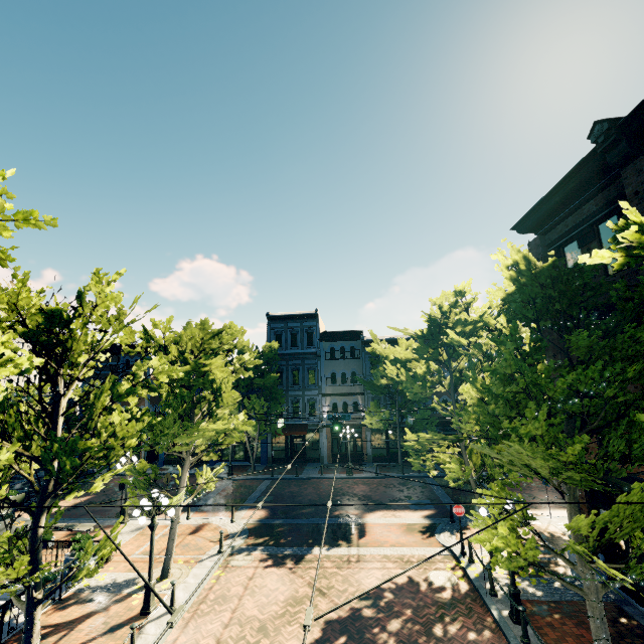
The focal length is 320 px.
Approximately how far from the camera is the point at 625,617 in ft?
31.5

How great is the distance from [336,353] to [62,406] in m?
24.8

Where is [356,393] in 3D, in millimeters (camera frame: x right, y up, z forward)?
(3317, -6874, 30766)

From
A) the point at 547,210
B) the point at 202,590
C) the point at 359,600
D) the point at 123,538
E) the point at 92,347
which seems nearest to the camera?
the point at 92,347

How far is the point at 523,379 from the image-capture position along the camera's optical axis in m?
7.06

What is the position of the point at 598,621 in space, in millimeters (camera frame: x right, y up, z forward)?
(6119, -6631, 7133)

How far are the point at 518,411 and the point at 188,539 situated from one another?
16.0 meters

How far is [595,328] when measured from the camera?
8.98 m

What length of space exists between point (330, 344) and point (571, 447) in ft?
84.9

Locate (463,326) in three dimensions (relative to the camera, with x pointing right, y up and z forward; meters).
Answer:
(5.81, -0.19, 13.24)

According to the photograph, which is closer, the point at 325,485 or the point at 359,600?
the point at 359,600

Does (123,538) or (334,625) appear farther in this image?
(123,538)

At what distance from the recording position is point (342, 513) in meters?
18.3

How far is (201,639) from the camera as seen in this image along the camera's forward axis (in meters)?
9.50

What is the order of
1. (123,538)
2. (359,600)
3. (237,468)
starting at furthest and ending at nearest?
(237,468)
(123,538)
(359,600)

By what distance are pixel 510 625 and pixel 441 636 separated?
209cm

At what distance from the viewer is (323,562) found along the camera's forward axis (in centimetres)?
1332

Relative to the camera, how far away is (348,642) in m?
9.19

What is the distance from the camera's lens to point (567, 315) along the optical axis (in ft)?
25.9

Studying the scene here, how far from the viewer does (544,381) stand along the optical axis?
7.02 metres

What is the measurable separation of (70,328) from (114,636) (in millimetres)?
9526

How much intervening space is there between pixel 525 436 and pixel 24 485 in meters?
35.9

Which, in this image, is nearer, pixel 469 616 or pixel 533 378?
pixel 533 378
